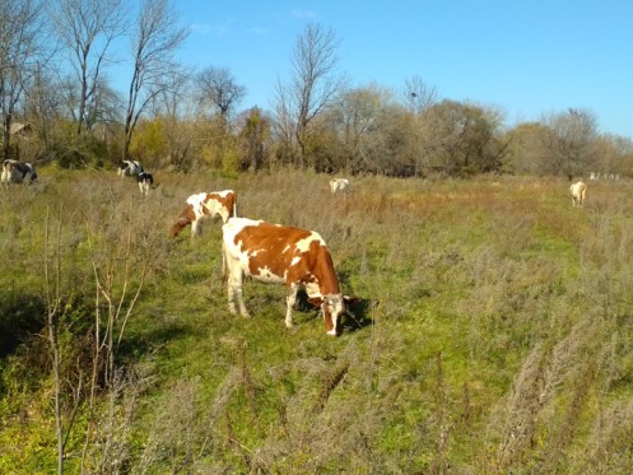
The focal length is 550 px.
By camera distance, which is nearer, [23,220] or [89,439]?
[89,439]

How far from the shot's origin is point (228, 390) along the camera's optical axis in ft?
13.1

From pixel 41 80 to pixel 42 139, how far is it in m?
5.25

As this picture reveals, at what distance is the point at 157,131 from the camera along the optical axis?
41.3 m

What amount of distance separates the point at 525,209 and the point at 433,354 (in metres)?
12.7

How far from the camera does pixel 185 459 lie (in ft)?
12.9

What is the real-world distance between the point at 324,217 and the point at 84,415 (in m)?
8.13

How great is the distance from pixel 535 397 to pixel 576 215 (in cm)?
1624

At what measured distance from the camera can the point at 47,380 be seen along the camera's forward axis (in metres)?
5.90

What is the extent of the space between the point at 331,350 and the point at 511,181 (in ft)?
103

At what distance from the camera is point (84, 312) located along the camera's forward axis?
691cm

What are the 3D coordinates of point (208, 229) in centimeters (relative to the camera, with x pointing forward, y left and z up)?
(1384, 265, 18)

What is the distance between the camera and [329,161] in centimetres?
4200

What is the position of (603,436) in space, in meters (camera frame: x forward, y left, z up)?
(2.96, -1.64, -1.14)

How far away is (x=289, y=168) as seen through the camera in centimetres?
2740

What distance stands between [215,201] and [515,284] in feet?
26.7

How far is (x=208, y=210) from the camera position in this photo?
1413 centimetres

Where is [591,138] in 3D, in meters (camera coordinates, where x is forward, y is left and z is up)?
(46.93, -24.58, 8.88)

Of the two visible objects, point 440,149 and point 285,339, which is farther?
point 440,149

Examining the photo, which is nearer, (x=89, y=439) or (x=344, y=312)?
(x=89, y=439)

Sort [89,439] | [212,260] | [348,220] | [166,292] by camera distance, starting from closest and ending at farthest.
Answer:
1. [89,439]
2. [166,292]
3. [212,260]
4. [348,220]

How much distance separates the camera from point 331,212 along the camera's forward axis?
13698 mm

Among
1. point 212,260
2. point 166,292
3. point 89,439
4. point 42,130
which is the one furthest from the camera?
point 42,130
